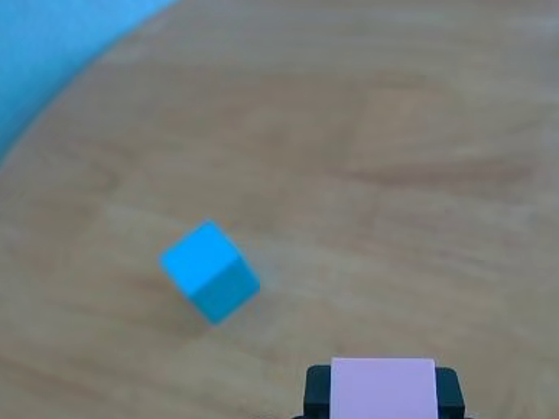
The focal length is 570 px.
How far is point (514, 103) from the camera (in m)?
0.32
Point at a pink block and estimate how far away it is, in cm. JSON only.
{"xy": [383, 399], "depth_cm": 15.1}
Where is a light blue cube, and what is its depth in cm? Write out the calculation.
Pixel: (205, 266)
Opposite edges: (183, 238), (239, 307)
Size in the image = sqrt((239 - 183)**2 + (307 - 238)**2) = 89 px
Real size ~ 4.2 cm
Depth = focal length * real size / size in the image = 570 * 4.2 / 89 = 26.9 cm
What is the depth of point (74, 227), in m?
0.34
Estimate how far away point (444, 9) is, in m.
0.38
